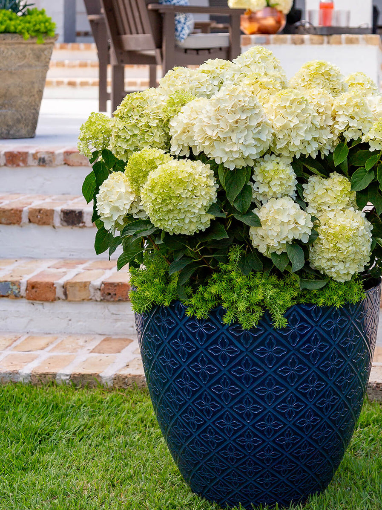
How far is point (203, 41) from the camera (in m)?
7.73
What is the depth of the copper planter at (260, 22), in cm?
1043.7
